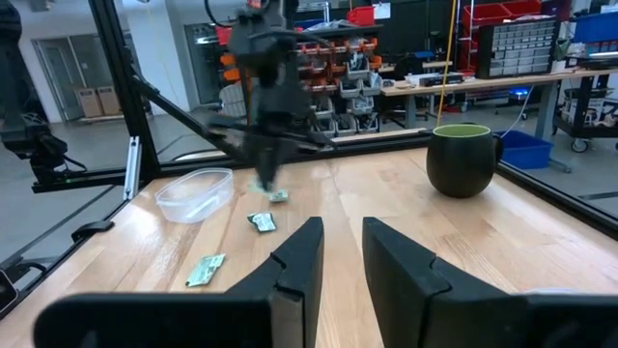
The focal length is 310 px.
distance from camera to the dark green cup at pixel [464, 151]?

roughly 47 cm

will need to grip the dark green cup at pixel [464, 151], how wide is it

roughly 11 cm

